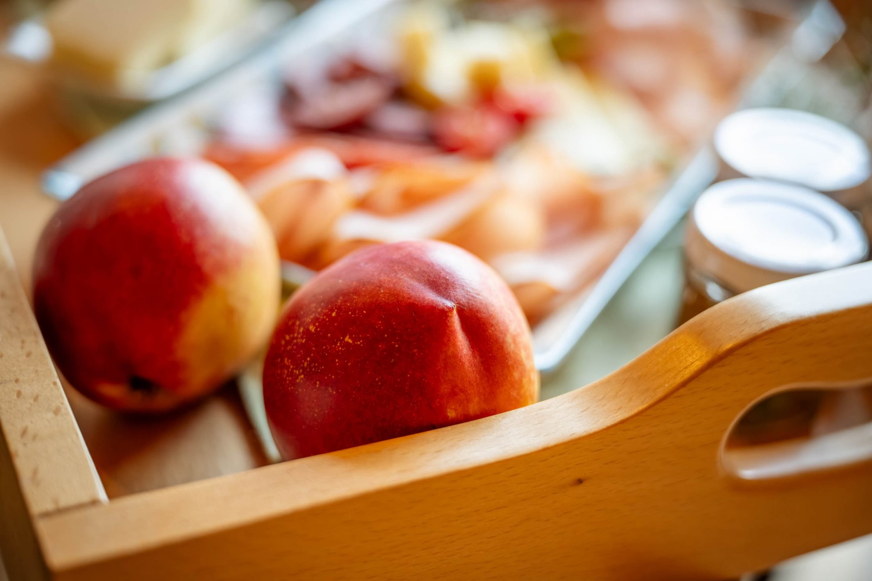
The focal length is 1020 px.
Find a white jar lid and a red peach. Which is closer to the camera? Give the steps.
White jar lid: pixel (768, 233), depth ≈ 31.9 cm
Red peach: pixel (394, 348), depth ≈ 24.6 cm
Compare the depths: 24.6 < 31.9
Closer: red peach
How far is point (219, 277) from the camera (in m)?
0.288
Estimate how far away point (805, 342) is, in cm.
23.7
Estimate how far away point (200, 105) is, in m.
0.431
